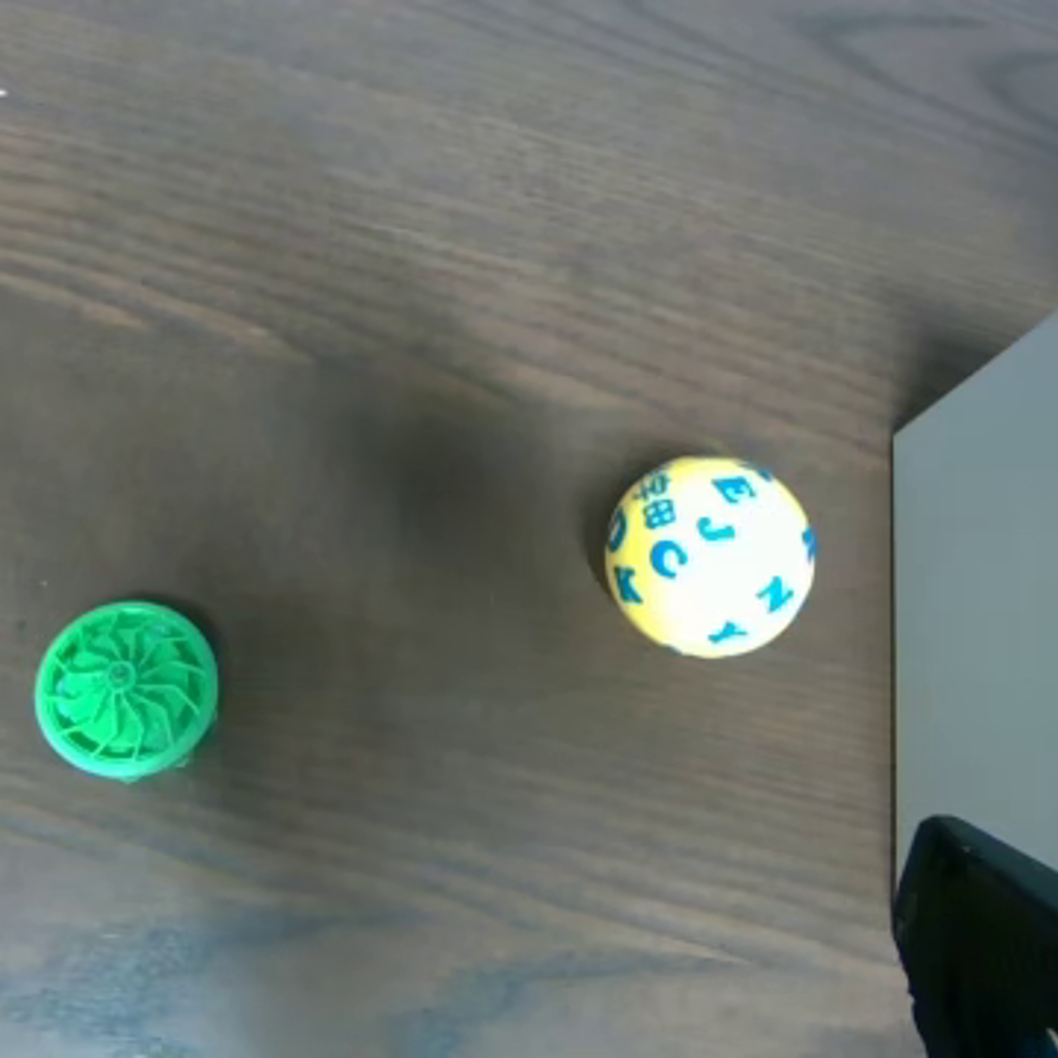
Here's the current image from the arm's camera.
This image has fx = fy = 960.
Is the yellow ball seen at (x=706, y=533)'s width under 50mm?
no
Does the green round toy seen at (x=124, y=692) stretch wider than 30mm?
yes
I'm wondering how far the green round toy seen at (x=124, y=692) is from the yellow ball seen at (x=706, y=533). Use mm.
roughly 177mm
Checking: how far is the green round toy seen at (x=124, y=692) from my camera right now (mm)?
roughly 276mm
